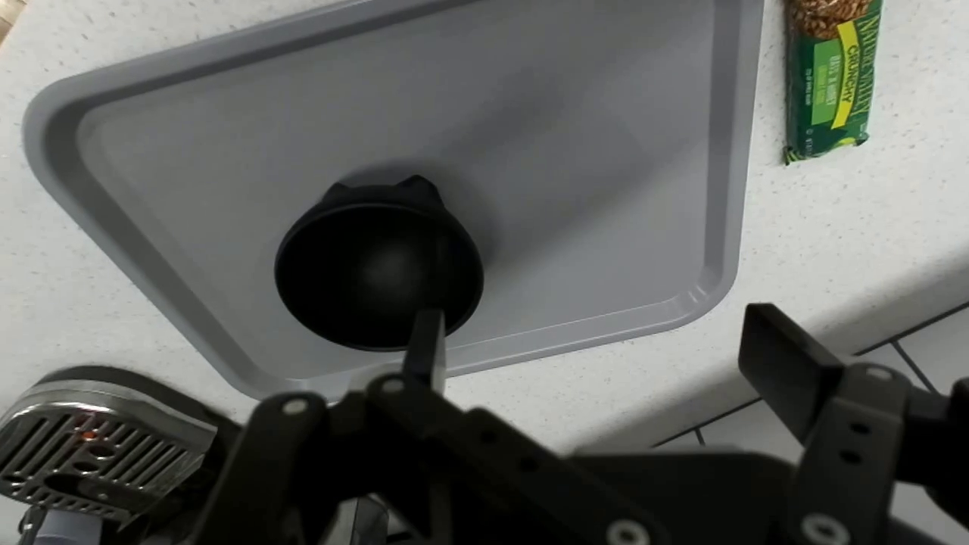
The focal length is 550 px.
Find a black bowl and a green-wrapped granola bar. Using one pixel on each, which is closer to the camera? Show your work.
Black bowl: pixel (378, 260), depth ≈ 34.5 cm
Green-wrapped granola bar: pixel (833, 32), depth ≈ 29.4 cm
Depths: 29.4 < 34.5
Closer: green-wrapped granola bar
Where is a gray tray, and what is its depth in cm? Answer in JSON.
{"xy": [563, 107], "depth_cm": 33.2}
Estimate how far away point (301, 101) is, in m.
0.316
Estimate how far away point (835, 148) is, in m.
0.348
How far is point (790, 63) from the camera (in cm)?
31.9
